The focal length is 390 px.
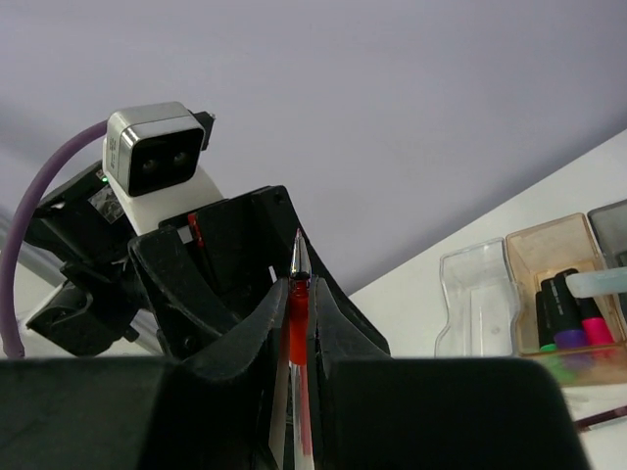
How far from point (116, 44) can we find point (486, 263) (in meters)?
0.54

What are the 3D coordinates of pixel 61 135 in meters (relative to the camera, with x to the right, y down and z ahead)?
(-0.360, -0.145, 0.543)

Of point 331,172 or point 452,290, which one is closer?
point 452,290

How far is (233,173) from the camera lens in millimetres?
587

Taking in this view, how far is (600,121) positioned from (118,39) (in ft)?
2.16

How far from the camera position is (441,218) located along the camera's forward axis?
627 mm

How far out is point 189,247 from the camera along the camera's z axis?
0.21 meters

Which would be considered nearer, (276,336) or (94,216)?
(276,336)

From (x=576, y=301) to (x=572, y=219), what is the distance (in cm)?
8.3

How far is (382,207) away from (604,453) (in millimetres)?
402

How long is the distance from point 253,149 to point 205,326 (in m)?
0.43

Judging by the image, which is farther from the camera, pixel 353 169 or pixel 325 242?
pixel 325 242

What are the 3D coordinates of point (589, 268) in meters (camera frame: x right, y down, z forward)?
(0.296, 0.033, 0.414)

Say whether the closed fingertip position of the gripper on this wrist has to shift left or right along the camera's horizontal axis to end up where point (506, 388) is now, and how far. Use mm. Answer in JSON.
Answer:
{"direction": "right", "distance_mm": 21}

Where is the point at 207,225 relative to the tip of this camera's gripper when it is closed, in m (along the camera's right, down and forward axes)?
(-0.054, -0.026, 0.064)

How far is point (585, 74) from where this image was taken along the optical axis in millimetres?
510

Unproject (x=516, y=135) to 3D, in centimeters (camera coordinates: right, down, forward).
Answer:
(29.0, -14.7, 55.4)

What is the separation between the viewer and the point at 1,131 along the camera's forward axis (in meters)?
0.54

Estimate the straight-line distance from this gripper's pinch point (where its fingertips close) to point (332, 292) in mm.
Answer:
71

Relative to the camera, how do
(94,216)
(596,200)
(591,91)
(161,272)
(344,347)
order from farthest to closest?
1. (591,91)
2. (596,200)
3. (94,216)
4. (161,272)
5. (344,347)

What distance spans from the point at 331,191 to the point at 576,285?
13.89 inches

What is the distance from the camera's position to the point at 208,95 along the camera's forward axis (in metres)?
0.52

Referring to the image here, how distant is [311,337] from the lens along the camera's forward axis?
0.293ft

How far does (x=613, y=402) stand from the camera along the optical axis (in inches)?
12.66

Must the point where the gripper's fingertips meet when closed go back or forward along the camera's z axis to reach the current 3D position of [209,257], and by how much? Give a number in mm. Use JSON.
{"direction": "forward", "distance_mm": 61}

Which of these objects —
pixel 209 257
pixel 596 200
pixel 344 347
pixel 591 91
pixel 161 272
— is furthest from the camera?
pixel 591 91

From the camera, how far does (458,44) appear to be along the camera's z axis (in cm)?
49.2
